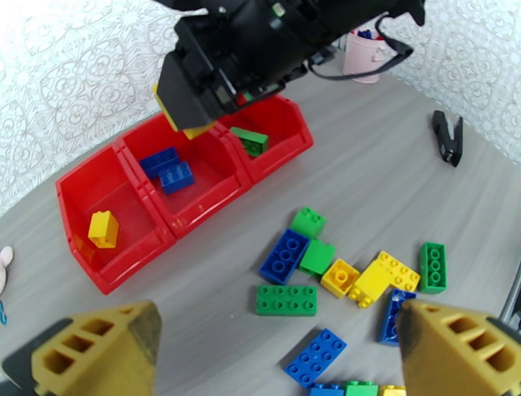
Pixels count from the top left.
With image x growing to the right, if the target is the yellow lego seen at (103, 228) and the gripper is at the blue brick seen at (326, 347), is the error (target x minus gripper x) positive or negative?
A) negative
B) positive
A
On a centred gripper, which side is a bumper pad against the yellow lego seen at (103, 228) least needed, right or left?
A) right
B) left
A
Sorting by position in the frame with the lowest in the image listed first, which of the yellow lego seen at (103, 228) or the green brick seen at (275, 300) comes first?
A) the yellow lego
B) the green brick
B
